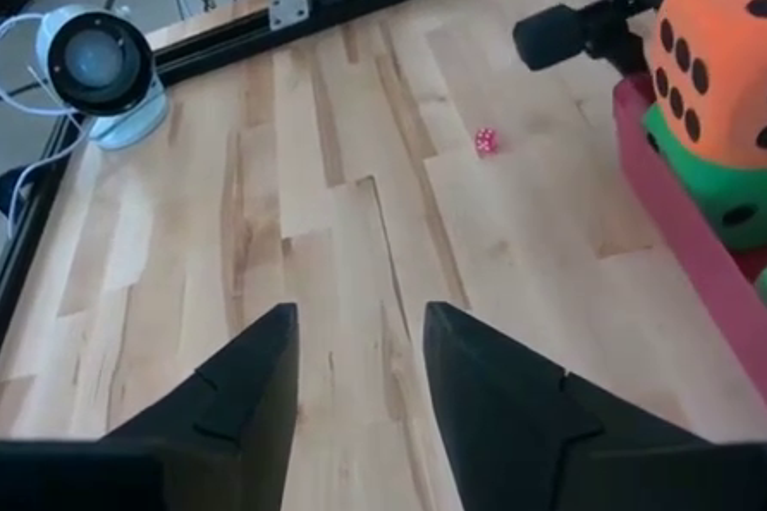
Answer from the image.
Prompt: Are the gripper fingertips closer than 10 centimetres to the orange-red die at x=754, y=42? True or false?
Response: False

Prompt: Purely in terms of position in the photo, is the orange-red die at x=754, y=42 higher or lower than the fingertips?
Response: Higher

